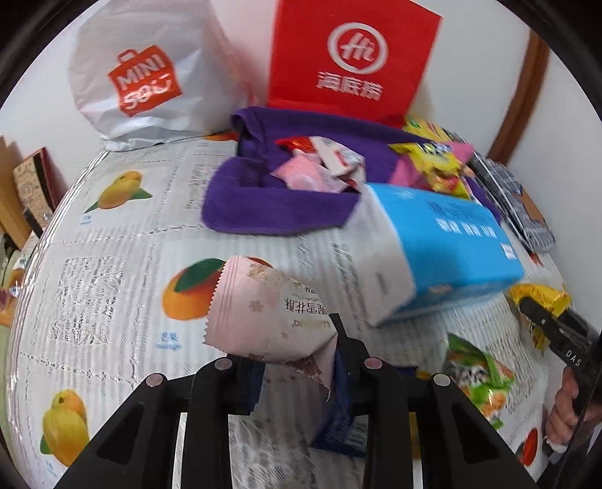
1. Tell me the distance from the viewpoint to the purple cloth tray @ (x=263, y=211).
The purple cloth tray @ (x=263, y=211) sits about 16.2 centimetres away.
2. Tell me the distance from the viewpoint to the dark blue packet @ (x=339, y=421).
The dark blue packet @ (x=339, y=421) sits about 10.0 centimetres away.
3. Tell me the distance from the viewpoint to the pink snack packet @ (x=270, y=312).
The pink snack packet @ (x=270, y=312) sits about 7.9 centimetres away.
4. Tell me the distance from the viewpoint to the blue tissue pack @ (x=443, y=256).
The blue tissue pack @ (x=443, y=256) sits about 11.6 centimetres away.
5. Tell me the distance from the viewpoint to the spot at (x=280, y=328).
The spot at (x=280, y=328) sits about 7.8 centimetres away.
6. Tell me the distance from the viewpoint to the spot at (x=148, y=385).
The spot at (x=148, y=385) sits about 5.9 centimetres away.
